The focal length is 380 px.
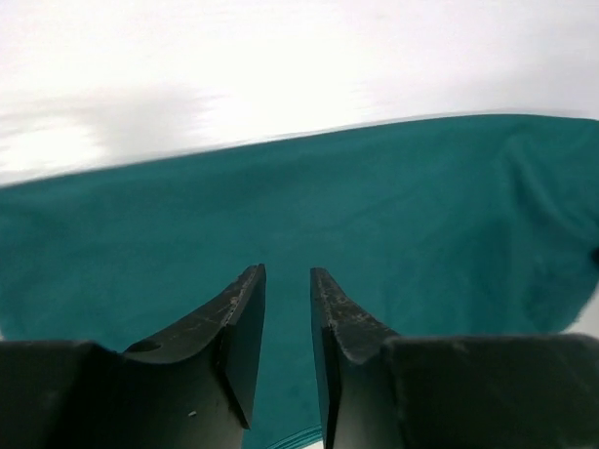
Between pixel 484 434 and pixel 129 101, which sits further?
pixel 129 101

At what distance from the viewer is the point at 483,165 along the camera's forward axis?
310mm

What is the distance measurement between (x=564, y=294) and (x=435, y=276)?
7.13 inches

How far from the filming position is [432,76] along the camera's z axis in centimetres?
27.8

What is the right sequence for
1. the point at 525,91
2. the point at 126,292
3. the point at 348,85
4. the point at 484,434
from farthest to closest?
the point at 525,91 → the point at 348,85 → the point at 126,292 → the point at 484,434

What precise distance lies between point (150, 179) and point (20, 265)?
82 millimetres

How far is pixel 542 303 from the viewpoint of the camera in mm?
380

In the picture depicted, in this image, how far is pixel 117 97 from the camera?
0.205m

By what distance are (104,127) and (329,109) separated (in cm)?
13.5

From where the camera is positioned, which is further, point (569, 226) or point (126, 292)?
point (569, 226)

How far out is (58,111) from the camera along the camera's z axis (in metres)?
0.196

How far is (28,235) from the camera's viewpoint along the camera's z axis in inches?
7.95

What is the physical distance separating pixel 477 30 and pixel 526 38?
5.2 centimetres

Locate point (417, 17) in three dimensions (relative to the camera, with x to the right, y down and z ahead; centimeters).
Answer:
(8.1, -14.3, 26.3)

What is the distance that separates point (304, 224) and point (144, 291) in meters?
0.110

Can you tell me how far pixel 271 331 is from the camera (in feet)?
0.883

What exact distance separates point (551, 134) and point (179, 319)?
0.367 metres

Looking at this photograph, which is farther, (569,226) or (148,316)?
(569,226)

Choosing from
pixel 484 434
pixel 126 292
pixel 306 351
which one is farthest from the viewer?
pixel 306 351

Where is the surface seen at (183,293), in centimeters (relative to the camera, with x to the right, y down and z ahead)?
(-7.3, 4.3, 24.0)

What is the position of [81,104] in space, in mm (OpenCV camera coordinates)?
(-114, -62, 199)

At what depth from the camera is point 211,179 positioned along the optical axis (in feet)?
0.747

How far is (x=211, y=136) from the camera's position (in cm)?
22.8
